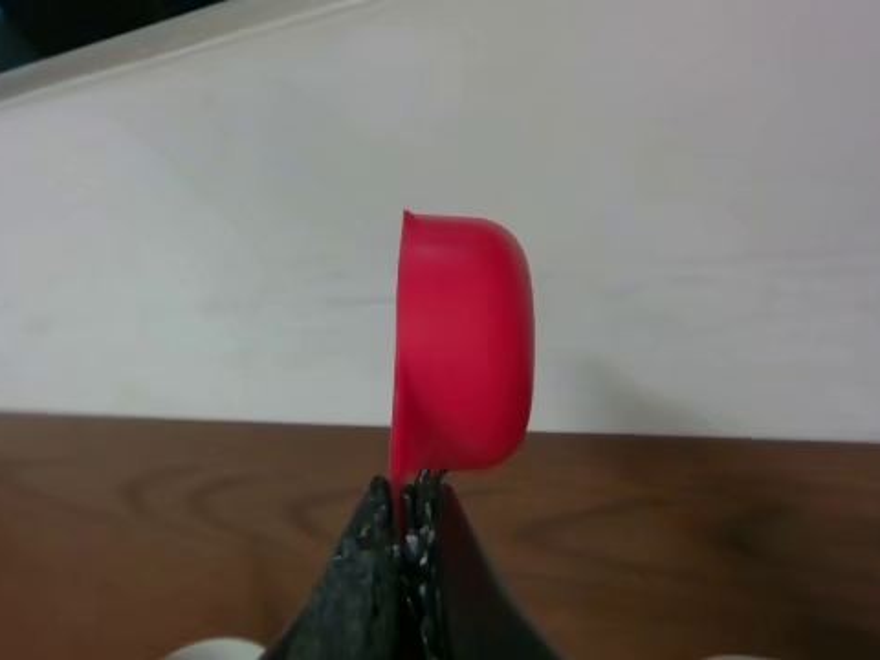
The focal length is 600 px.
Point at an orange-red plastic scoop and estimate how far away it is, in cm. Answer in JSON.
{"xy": [462, 296], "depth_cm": 9.6}
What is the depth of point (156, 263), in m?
0.554
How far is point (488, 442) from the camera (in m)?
0.097
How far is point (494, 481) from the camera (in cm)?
48.5
